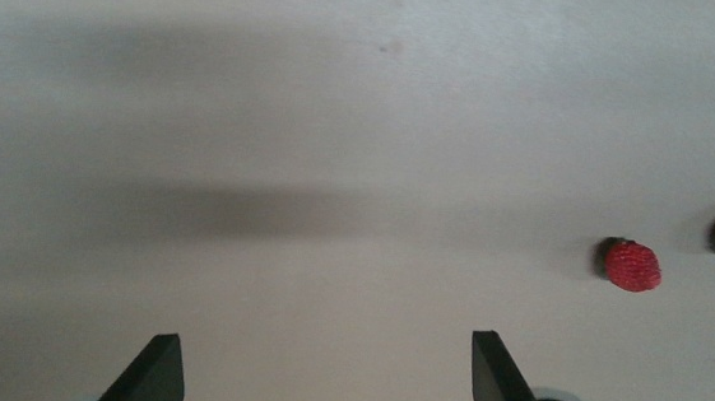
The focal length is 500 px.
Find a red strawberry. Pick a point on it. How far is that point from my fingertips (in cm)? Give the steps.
Where the fingertips would meet: pixel (327, 339), depth ~ 16.4 cm
Red strawberry: pixel (630, 262), depth ~ 30.1 cm
Forward = object depth - fingertip depth = 30.1 - 16.4 = 13.7 cm
Right of the fingertips ~ 17.7 cm
Down from the fingertips ~ 0.4 cm
Total distance = sqrt(forward**2 + right**2 + down**2) = sqrt(13.7**2 + 17.7**2 + 0.4**2) = 22.4 cm
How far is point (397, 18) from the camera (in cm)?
26.9
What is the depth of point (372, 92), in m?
0.28
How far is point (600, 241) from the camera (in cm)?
31.8
